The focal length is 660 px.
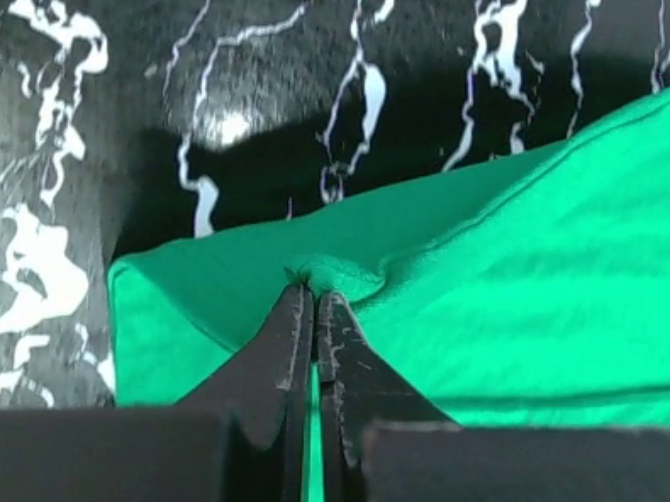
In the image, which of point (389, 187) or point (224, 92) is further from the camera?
point (389, 187)

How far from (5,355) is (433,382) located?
7.22 inches

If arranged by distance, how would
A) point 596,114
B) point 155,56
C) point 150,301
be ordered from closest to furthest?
point 155,56
point 150,301
point 596,114

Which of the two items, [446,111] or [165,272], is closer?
[165,272]

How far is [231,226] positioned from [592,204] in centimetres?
15.7

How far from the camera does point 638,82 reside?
283 millimetres

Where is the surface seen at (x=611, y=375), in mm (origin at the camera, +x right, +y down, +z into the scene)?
(137, 62, 331)

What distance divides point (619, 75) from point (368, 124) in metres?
0.12

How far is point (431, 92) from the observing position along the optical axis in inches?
9.86

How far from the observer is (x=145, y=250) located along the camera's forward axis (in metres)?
0.23

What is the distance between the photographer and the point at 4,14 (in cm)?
19.2

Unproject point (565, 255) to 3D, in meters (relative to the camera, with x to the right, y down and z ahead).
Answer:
(0.102, 0.002, 0.293)

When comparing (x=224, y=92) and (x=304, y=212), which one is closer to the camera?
(x=224, y=92)

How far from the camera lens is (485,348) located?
29.6cm

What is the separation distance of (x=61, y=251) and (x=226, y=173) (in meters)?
0.06

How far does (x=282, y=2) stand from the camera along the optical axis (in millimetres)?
220

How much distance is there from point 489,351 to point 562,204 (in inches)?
2.87

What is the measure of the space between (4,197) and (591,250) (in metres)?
0.24

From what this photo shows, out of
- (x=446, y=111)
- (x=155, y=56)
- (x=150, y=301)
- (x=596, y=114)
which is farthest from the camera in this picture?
(x=596, y=114)

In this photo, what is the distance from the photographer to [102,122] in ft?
0.70

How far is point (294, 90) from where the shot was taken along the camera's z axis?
9.11 inches

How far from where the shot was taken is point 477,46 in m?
0.25

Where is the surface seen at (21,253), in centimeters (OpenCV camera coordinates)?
(-10.4, 0.1, 21.6)
